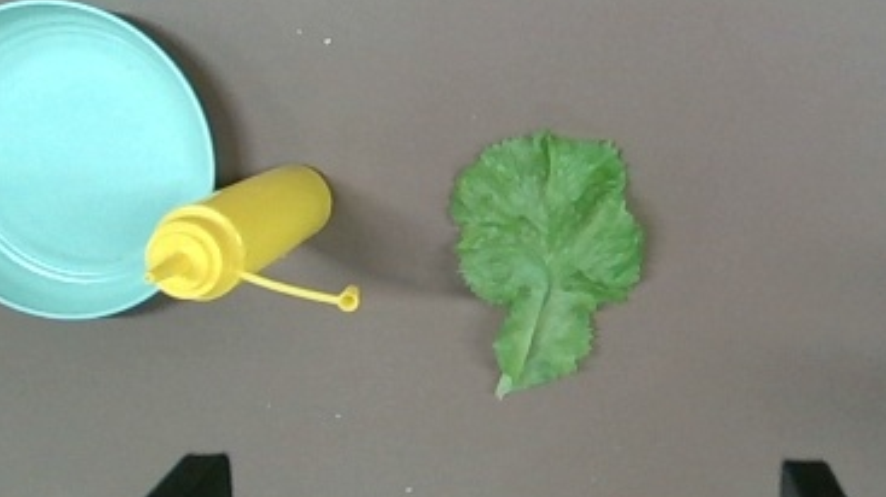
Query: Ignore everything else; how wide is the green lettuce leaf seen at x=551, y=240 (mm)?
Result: roughly 110 millimeters
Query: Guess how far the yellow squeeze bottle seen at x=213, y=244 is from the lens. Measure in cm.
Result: Looks like 44.1 centimeters.
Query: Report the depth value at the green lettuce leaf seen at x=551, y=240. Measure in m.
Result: The depth is 0.569 meters.
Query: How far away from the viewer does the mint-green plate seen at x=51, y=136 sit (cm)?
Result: Roughly 58.5 centimeters.
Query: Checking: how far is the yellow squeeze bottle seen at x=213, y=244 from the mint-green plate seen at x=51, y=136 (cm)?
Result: Looks like 22.1 centimeters.
